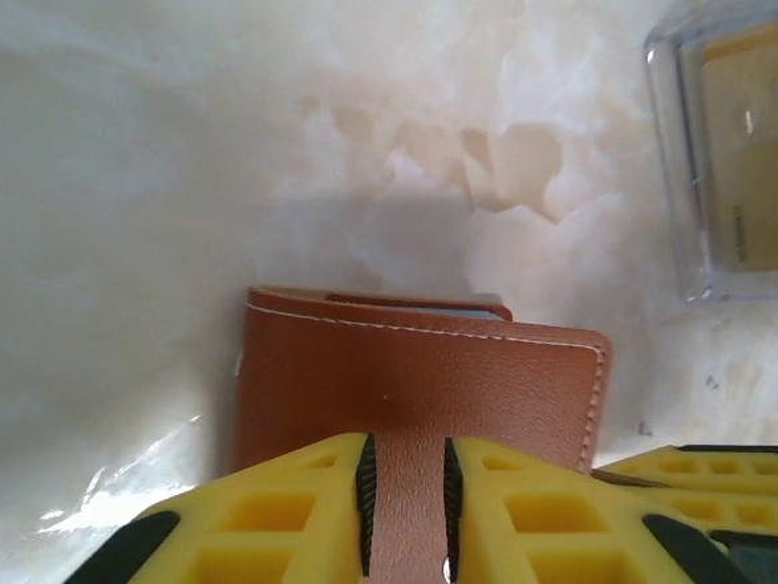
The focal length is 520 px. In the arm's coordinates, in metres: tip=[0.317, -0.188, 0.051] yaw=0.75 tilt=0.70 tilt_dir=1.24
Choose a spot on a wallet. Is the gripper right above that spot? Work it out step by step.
Wallet: at (413, 372)
Spot straight below the gripper: (383, 441)
Error right in the picture ≈ 0.007 m
Error up in the picture ≈ 0.013 m
Picture right, in the arm's axes = (cos(yaw), sin(yaw)) = (cos(0.75), sin(0.75)) = (0.732, 0.682)
Picture up, in the arm's axes = (-sin(yaw), cos(yaw)) = (-0.682, 0.732)
Move = error right * picture right + error up * picture up = 0.007 * (0.732, 0.682) + 0.013 * (-0.682, 0.732) = (-0.004, 0.014) m
Target = tip + move = (0.317, -0.188) + (-0.004, 0.014) = (0.313, -0.174) m
Length of the move = sqrt((-0.004)^2 + 0.014^2) = 0.015 m
Lined up (within 0.02 m)? 0.015 < 0.02, so yes
